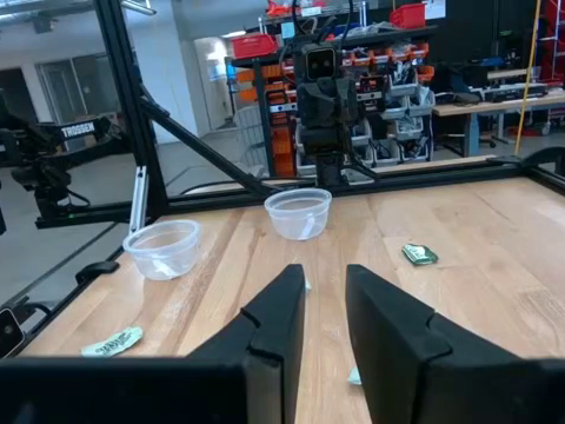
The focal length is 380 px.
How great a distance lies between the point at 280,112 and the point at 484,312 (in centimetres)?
241.1

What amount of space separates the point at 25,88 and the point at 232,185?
17.114 ft

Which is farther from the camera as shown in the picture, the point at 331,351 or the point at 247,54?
the point at 247,54

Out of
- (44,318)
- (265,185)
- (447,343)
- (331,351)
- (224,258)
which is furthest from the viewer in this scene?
(265,185)

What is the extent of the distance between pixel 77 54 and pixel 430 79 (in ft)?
14.682

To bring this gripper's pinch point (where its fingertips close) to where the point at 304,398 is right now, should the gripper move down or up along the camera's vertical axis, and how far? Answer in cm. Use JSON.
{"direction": "down", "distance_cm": 12.7}

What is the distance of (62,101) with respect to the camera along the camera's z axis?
4.865 metres

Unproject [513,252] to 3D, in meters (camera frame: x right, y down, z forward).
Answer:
(0.282, 0.049, 0.457)

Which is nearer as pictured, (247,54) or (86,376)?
(86,376)

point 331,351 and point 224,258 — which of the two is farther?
point 224,258

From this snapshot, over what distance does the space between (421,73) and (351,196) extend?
5.392ft

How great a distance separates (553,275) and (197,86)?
16.856 feet

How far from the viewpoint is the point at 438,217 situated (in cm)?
58.8

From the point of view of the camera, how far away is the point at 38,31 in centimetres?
462.4

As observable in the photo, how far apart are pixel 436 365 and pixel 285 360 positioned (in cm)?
2.3

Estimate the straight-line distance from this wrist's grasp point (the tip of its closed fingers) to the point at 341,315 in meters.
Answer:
0.299

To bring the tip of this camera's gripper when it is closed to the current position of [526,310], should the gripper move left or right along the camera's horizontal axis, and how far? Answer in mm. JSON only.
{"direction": "right", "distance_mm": 221}

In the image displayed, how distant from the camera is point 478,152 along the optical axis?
242.9 cm

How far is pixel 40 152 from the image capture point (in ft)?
2.512

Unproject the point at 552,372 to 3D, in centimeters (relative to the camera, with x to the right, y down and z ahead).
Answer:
(2.5, 1.5, 3.4)

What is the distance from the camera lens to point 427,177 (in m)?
0.732

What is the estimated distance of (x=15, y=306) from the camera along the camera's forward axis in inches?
16.33

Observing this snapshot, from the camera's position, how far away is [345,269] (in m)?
0.479

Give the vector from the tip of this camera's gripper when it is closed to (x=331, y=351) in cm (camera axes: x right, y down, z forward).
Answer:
(3.3, 10.7, 23.3)

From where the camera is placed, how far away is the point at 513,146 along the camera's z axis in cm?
348.7

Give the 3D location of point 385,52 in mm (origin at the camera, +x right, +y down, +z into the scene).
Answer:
(559, -868, 2056)

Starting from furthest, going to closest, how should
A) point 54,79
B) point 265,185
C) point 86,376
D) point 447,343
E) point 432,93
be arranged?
1. point 54,79
2. point 432,93
3. point 265,185
4. point 447,343
5. point 86,376
